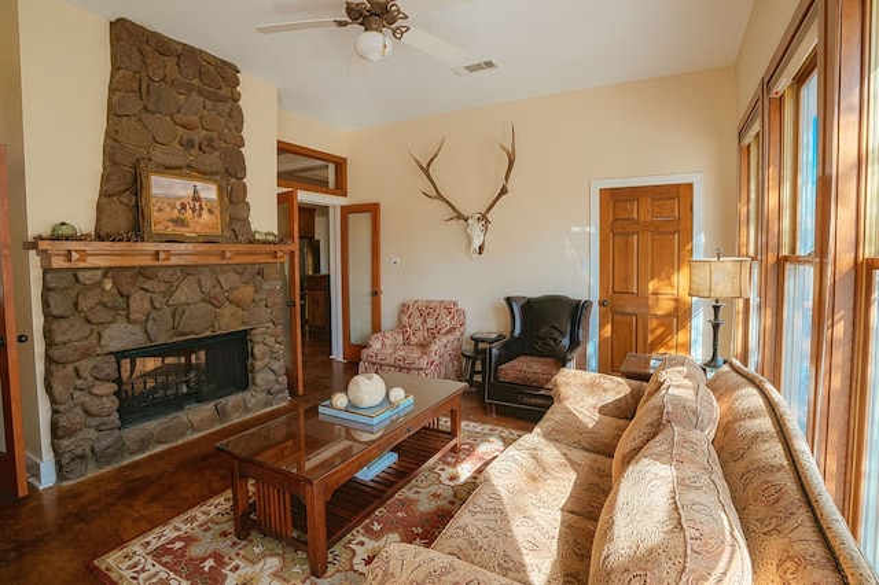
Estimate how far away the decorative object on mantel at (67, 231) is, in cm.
276.4
